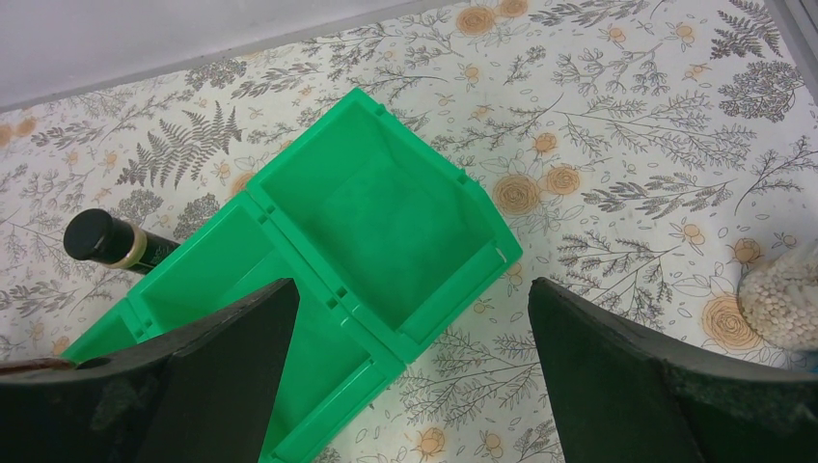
Q: How far ahead of the fingertips, in the direction they point, is the black-capped jar at column 103, row 240?
A: about 111 millimetres
Q: What side-to-side motion aligns the claw with the black-capped jar at column 103, row 240?
A: left: 228 millimetres
